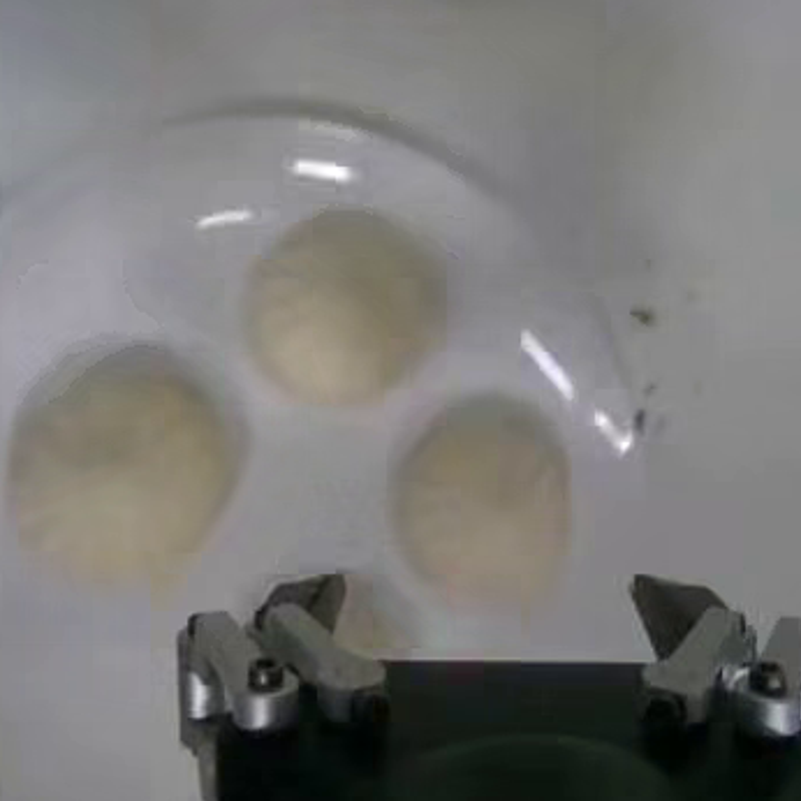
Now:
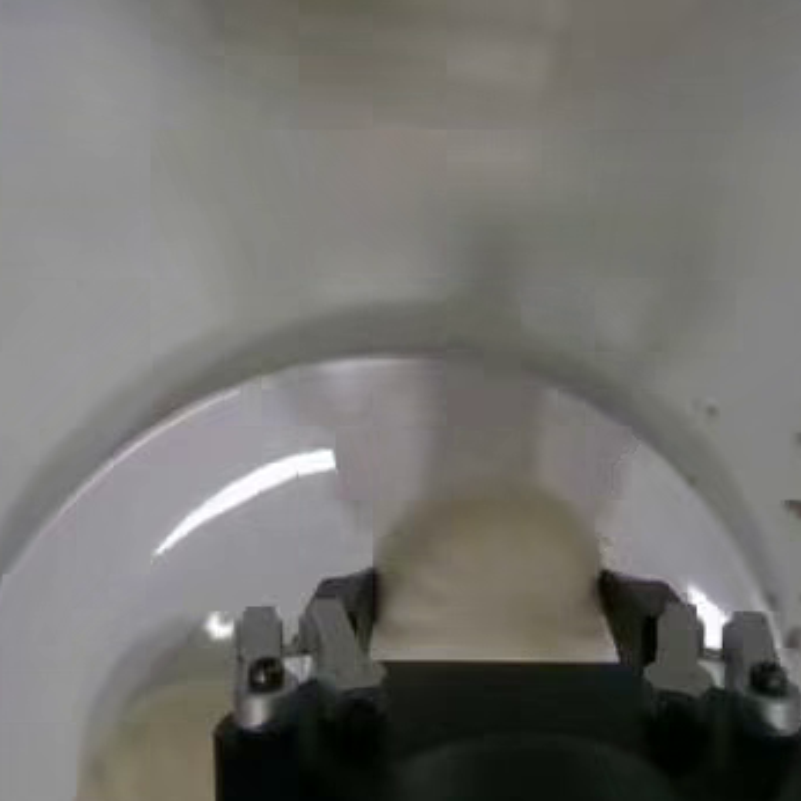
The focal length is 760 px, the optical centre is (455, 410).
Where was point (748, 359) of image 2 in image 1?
[606, 188]
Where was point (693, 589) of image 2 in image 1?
[557, 357]
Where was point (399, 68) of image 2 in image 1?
out of view
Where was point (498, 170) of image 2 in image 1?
out of view
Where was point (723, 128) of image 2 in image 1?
out of view
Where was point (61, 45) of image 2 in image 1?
out of view
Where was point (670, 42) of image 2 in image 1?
out of view
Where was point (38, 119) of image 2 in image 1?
out of view
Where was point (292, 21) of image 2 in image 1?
out of view
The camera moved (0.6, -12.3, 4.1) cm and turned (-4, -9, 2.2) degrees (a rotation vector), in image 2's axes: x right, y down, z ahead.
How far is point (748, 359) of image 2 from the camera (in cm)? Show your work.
Same point in image 1: (606, 188)
Lens distortion: small
Corrected for the turn = (606, 188) rotated by (4, 9, -2.2) degrees = (730, 109)
Parallax in y = 109 − 359 = -250 px
Pixels from centre = 109 − 410 = -301 px
Depth = (focal length × move down − pixels from centre × move ahead) ÷ parallax = (760 × (-12.3) − (-301) × 4.1) ÷ (-250) = (-9348 − (-1234.1)) ÷ (-250) = -8113.9 ÷ (-250) = 32.5 cm
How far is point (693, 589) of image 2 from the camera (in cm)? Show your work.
Same point in image 1: (557, 357)
Lens distortion: small
Corrected for the turn = (557, 357) rotated by (4, 9, -2.2) degrees = (680, 294)
Parallax in y = 294 − 589 = -295 px
Pixels from centre = 294 − 410 = -116 px
Depth = (focal length × move down − pixels from centre × move ahead) ÷ parallax = (760 × (-12.3) − (-116) × 4.1) ÷ (-295) = (-9348 − (-475.6)) ÷ (-295) = -8872.4 ÷ (-295) = 30.1 cm
